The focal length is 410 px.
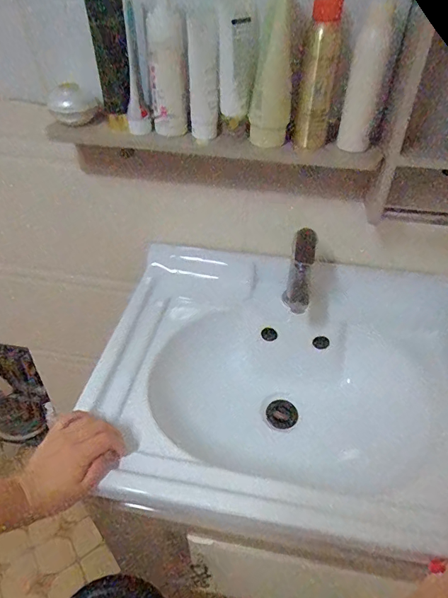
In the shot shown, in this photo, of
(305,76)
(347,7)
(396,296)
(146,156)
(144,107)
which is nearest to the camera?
(347,7)

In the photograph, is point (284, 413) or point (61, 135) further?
point (284, 413)

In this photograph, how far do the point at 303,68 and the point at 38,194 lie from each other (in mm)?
475

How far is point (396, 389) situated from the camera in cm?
68.4

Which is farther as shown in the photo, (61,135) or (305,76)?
(61,135)

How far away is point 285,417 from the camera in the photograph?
0.746 metres

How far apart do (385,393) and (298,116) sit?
0.467 m

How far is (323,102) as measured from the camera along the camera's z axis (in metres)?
0.539

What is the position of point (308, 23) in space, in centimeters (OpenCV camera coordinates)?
(10.0, -32.8, 47.9)

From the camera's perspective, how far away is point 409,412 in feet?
2.164

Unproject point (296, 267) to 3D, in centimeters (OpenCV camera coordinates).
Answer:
(11.7, -5.1, 65.7)

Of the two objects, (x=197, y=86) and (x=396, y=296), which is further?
(x=396, y=296)

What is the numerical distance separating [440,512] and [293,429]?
9.94 inches

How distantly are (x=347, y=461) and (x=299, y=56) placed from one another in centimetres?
61.2

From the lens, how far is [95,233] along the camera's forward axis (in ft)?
2.473

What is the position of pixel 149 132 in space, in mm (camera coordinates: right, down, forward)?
(-109, -244, 597)

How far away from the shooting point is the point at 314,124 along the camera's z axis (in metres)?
0.558

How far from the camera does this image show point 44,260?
2.565 ft

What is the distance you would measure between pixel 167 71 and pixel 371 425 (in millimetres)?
626

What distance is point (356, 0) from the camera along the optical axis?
462 millimetres

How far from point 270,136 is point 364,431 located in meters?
0.501

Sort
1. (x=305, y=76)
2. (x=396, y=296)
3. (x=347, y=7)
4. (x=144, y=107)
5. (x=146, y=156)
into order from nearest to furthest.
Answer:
1. (x=347, y=7)
2. (x=305, y=76)
3. (x=144, y=107)
4. (x=146, y=156)
5. (x=396, y=296)

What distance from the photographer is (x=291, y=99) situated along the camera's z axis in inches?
21.19
